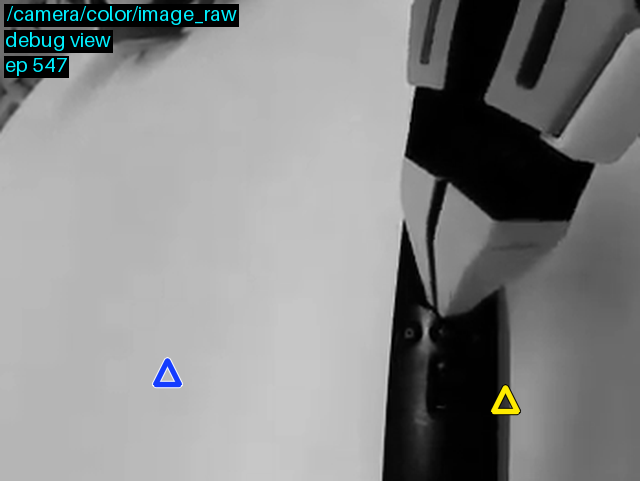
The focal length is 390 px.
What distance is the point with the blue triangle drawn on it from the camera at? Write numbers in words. one hundred sixty-five millimetres
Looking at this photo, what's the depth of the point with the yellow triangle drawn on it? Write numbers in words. one hundred thirteen millimetres
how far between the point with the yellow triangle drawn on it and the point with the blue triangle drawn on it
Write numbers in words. one hundred forty-six millimetres
